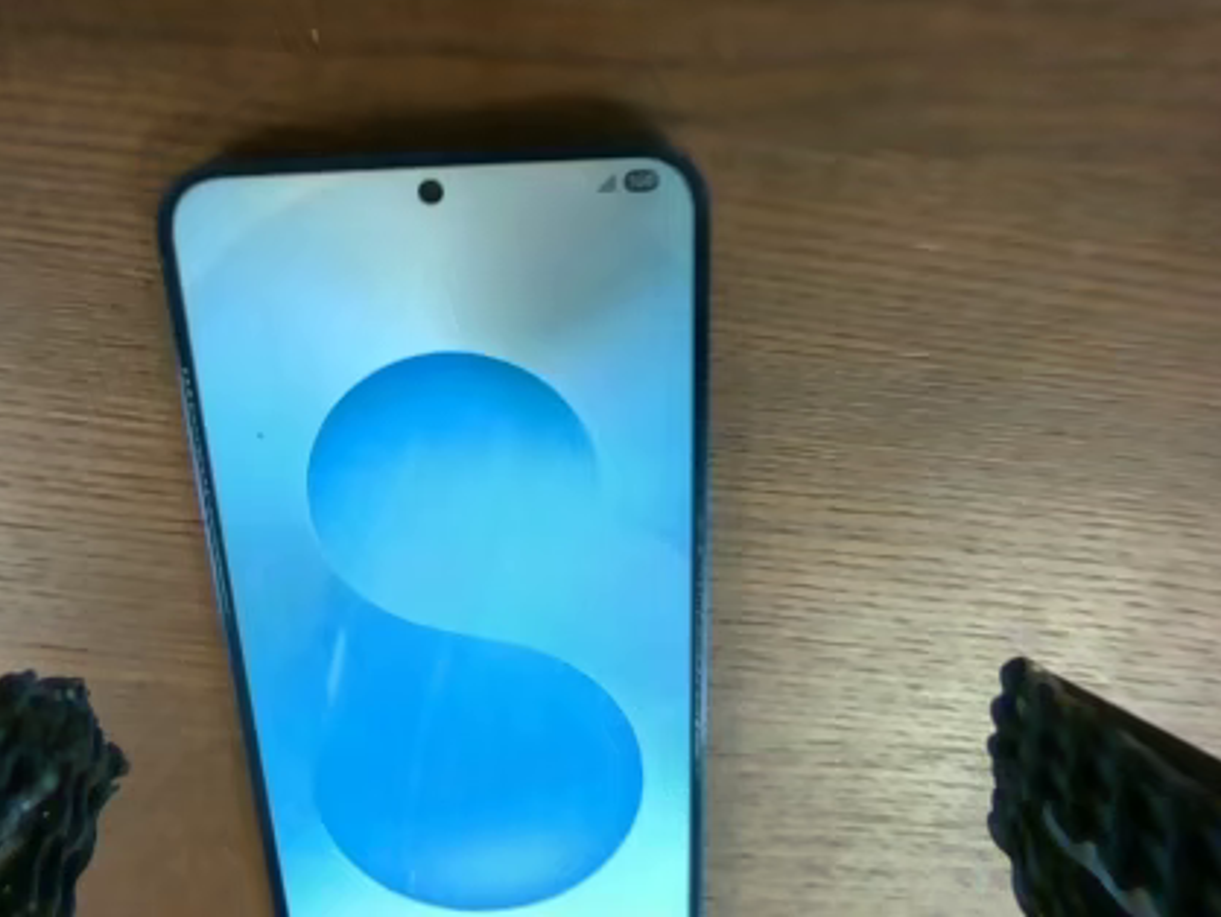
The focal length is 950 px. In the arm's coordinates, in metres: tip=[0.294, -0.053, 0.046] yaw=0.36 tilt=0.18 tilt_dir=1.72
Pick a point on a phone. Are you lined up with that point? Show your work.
Phone: at (442, 305)
Where the gripper would land: (538, 520)
Gap right in the picture: about -0.013 m
Gap up in the picture: about 0.033 m
Picture right, in the arm's axes = (cos(yaw), sin(yaw)) = (cos(0.36), sin(0.36)) = (0.936, 0.352)
Picture up, in the arm's axes = (-sin(yaw), cos(yaw)) = (-0.352, 0.936)
Move = gap right * picture right + gap up * picture up = -0.013 * (0.936, 0.352) + 0.033 * (-0.352, 0.936) = (-0.024, 0.026) m
Goal = tip + move = (0.294, -0.053) + (-0.024, 0.026) = (0.270, -0.027) m
Distance to move = sqrt((-0.024)^2 + 0.026^2) = 0.035 m
Lined up (within 0.02 m)? 0.035 >= 0.02, so no
